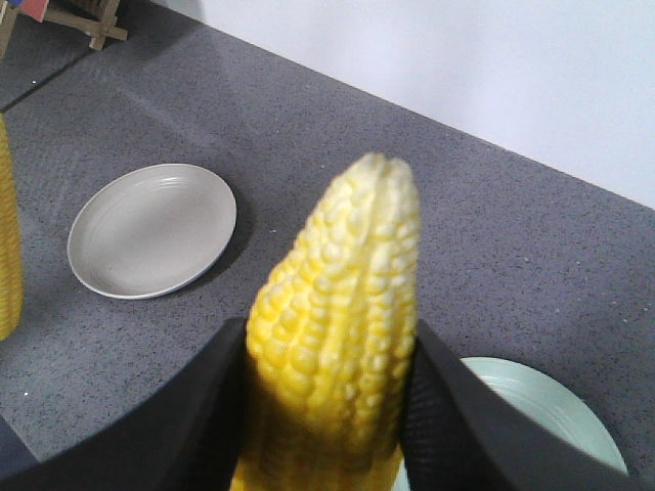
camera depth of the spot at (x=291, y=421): 100 mm.
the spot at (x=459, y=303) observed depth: 533 mm.
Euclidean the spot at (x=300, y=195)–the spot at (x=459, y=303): 238 mm.
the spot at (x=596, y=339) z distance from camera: 496 mm.
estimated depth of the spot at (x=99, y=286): 587 mm.
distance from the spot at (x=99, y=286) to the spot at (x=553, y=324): 491 mm.
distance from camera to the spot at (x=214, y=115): 775 mm.
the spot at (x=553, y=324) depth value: 509 mm.
